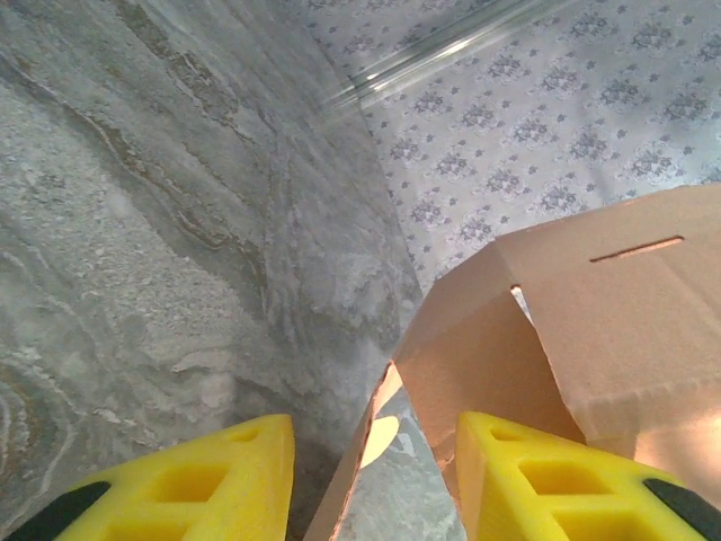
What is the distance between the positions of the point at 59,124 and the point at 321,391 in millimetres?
202

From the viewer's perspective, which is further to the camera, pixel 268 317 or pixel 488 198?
pixel 488 198

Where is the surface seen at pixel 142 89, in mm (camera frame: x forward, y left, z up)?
(228, 117, 95)

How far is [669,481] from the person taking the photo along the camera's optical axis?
62 mm

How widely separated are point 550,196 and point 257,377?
0.569m

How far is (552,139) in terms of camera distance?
66.6 centimetres

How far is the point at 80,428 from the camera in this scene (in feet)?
0.467

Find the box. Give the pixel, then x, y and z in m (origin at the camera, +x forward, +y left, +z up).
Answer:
(586, 328), at (0.091, -0.046, -0.012)

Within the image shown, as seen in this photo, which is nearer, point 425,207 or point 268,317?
point 268,317

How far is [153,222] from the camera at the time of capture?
0.203 meters

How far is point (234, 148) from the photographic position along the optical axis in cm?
29.4

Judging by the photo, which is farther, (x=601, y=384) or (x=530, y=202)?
(x=530, y=202)

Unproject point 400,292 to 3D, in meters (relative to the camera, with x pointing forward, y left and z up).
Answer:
(0.539, -0.042, -0.026)

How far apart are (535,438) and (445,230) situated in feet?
2.167

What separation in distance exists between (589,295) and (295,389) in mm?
199

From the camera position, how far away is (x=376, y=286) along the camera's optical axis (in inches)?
18.32

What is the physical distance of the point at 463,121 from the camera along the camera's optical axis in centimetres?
72.0

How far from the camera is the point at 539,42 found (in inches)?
26.81
